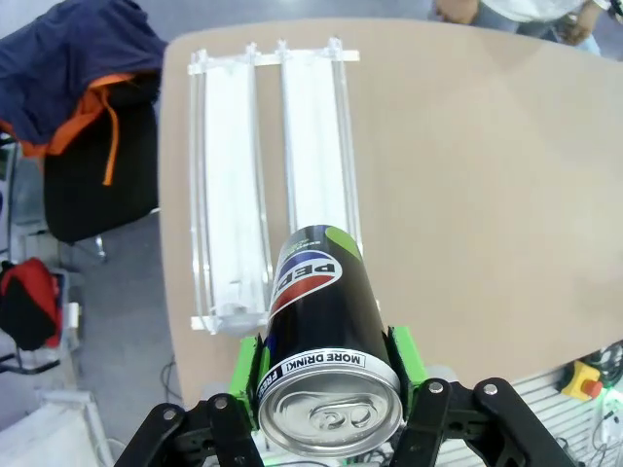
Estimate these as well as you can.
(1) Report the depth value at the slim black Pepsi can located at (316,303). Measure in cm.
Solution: 13.8 centimeters
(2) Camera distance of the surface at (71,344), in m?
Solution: 1.221 meters
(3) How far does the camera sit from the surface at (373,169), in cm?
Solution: 46.7 centimeters
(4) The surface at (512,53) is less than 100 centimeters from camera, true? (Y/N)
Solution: Y
